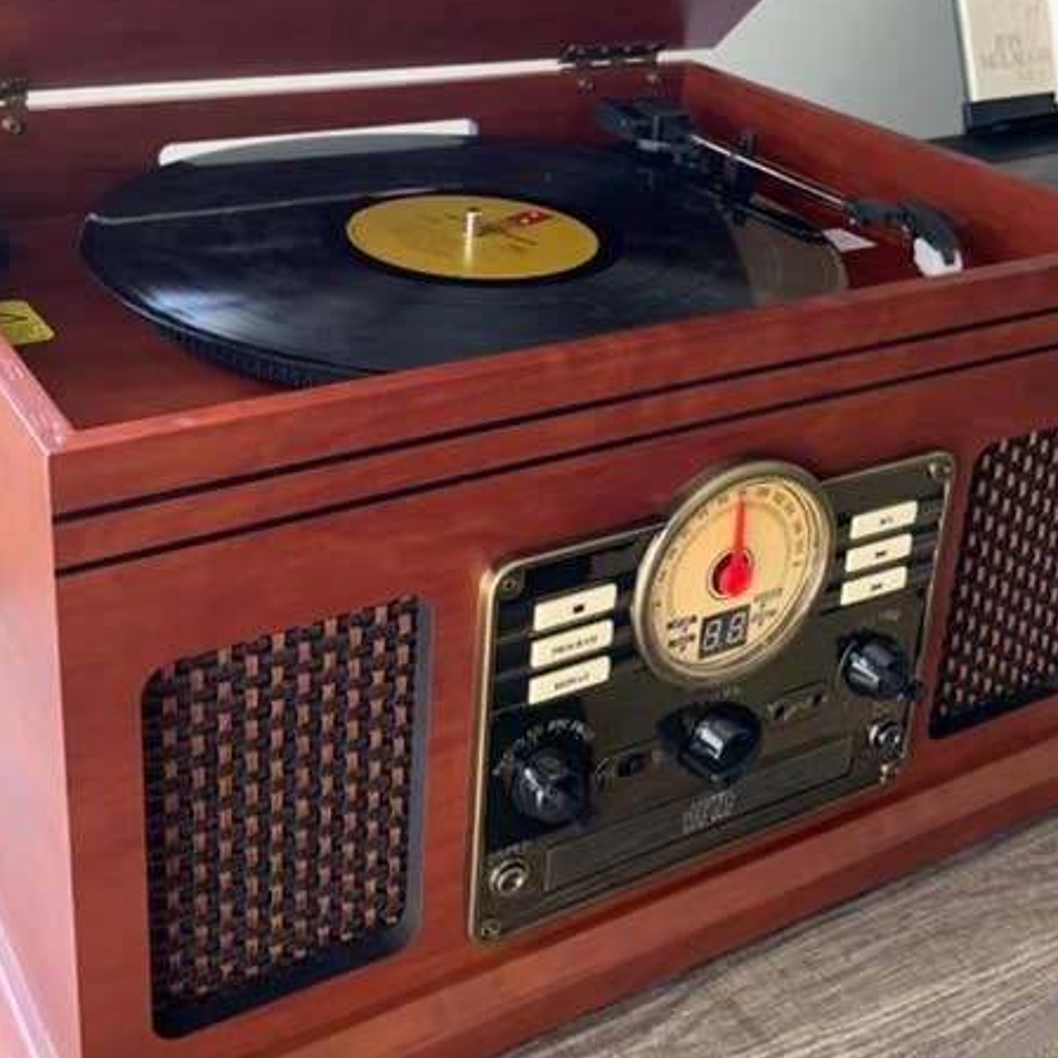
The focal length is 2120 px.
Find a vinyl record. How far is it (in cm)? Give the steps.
Position in the image: (428, 251)
Edge pixels: (81, 251), (832, 251)
Size in the image = 832 - 81 = 751 px
Physical size: about 32.4 cm
Depth = focal length * physical size / size in the image = 2120 * 32.4 / 751 = 91.5 cm
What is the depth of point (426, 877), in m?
0.768
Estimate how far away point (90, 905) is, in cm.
69.5
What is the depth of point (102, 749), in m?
0.682
